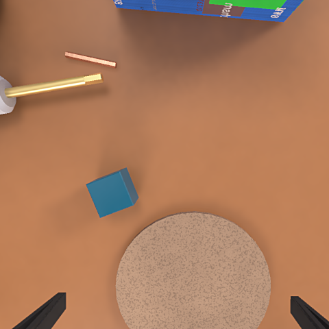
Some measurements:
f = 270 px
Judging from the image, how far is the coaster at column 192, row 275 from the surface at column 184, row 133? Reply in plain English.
Just about 9.3 centimetres.
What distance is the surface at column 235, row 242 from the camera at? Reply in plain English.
Roughly 17.5 centimetres.
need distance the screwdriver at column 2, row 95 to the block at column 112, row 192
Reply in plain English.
My estimate is 8.3 centimetres.
